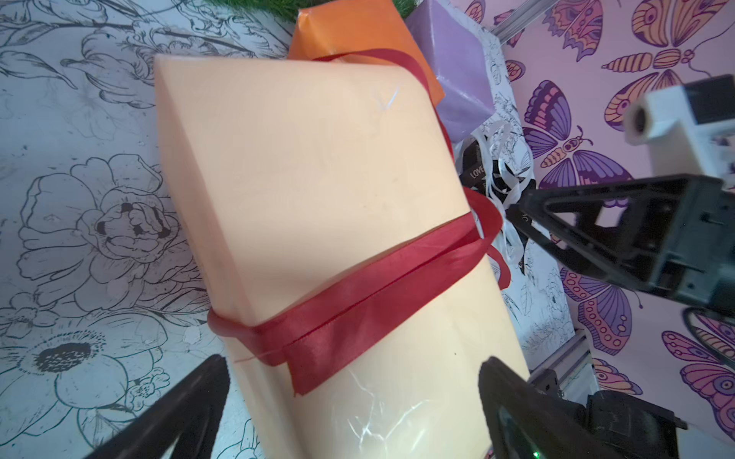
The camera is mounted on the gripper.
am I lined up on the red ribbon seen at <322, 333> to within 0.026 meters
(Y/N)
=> Y
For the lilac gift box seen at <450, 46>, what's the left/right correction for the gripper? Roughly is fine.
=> Right by 0.13 meters
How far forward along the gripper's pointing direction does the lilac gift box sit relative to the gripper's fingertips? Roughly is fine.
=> About 0.36 meters
